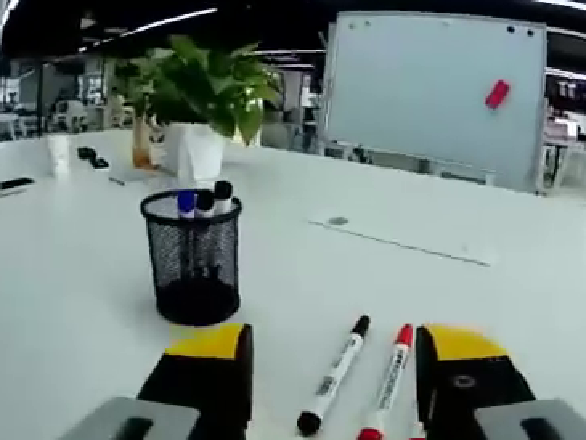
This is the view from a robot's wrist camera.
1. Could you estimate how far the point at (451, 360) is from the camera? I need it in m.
0.082 m
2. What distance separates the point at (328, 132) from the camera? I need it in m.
1.458 m
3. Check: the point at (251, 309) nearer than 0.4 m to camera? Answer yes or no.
yes
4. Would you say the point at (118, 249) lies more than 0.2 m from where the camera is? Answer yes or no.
yes
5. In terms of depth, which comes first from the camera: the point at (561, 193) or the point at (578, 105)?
the point at (561, 193)
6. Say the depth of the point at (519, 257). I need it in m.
0.427 m
